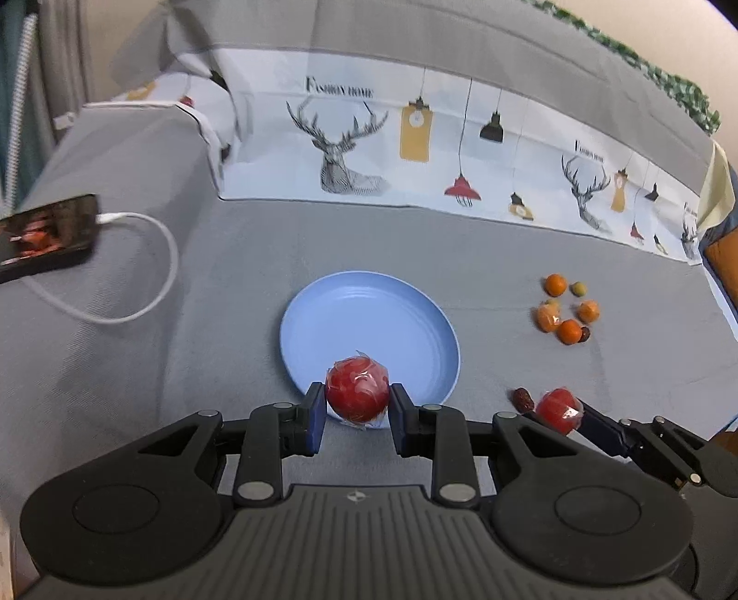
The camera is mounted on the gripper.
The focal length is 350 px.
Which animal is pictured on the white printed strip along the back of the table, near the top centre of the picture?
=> It is a deer with antlers.
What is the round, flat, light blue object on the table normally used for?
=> Serving or holding food
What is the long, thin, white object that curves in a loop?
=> It is a cable.
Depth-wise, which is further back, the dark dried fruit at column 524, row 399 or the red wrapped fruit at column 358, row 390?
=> The dark dried fruit, it's more distant.
